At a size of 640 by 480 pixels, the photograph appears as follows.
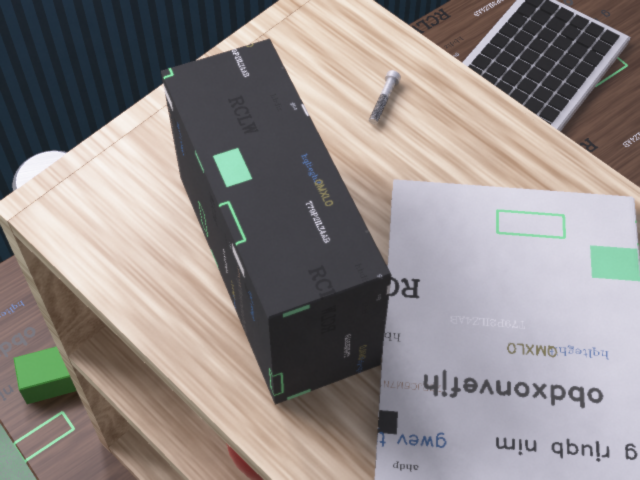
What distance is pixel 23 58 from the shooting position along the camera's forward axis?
1337mm

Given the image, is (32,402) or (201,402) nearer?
(201,402)

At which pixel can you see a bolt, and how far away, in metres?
(384, 95), 0.657 metres

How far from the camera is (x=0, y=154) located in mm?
1434

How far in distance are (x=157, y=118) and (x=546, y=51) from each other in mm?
623

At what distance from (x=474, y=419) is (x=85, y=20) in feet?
3.199

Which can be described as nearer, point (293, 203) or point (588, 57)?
point (293, 203)

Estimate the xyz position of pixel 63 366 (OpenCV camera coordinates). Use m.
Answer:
(-0.226, 0.111, 0.938)

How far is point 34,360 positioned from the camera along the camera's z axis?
94.1 cm

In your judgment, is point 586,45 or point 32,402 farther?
point 586,45

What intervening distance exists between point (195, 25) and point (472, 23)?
0.464 m

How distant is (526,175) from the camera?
0.634 m

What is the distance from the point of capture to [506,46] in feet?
3.821

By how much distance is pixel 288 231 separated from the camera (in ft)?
1.632

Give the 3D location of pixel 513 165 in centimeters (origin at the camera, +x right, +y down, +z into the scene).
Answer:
(11.6, -4.5, 63.8)

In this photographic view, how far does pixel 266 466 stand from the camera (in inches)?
21.16

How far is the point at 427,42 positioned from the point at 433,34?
1.692 feet

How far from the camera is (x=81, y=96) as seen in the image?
1456mm
